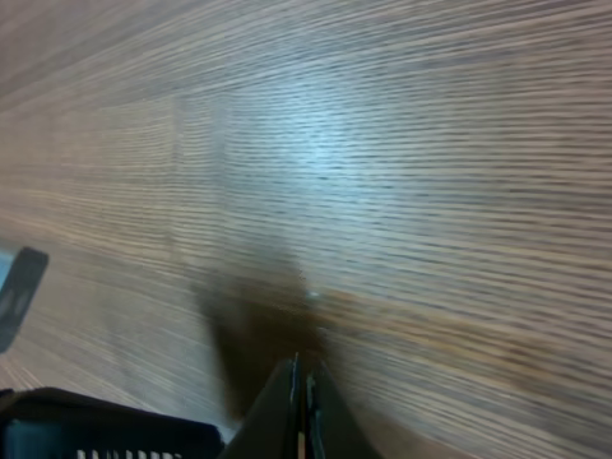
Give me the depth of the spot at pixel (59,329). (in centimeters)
31.5 centimeters

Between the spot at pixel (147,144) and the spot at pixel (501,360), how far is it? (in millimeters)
218 millimeters

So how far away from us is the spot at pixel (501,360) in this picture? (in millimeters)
134 millimeters

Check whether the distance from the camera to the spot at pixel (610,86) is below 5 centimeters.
No

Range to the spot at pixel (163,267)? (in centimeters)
23.9 centimeters

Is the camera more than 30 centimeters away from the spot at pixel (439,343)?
No

